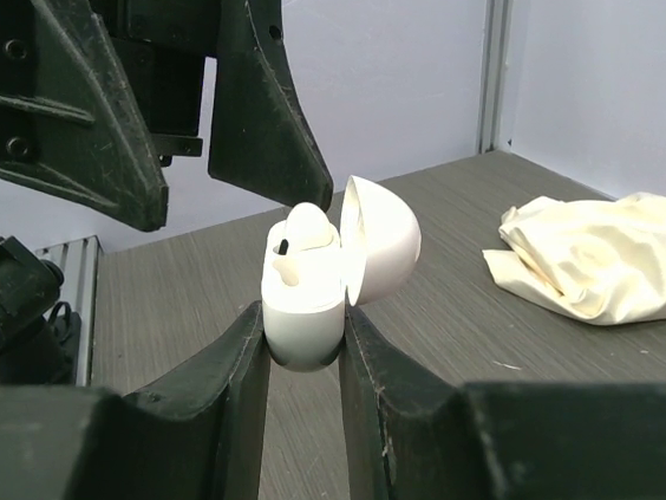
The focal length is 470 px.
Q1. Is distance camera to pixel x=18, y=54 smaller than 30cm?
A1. yes

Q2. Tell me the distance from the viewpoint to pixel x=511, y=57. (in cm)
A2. 80.2cm, roughly.

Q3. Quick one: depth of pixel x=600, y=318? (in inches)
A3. Looks like 17.3in.

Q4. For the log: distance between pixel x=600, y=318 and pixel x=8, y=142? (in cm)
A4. Estimated: 47.1cm.

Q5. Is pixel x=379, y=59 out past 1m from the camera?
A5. no

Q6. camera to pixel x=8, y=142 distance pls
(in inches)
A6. The camera is 5.5in from pixel x=8, y=142.

